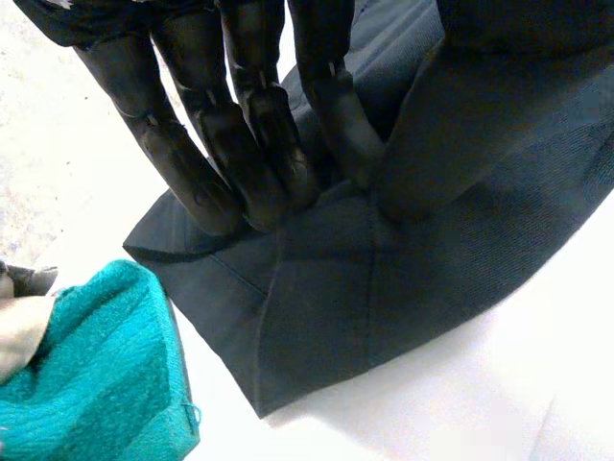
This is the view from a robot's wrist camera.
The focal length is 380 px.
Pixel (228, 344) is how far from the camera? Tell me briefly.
I'd estimate 6.2 in.
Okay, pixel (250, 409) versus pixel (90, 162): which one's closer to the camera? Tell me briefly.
Going with pixel (250, 409).
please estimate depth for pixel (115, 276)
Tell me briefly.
Pixel (115, 276) sits about 9.2 in away.
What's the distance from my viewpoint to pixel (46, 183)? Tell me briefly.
Around 18.3 in.
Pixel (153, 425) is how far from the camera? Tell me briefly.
5.6 in or so.
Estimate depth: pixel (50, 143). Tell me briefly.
Roughly 18.1 in from the viewpoint.
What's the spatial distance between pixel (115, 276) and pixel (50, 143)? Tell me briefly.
Looks like 13.0 in.
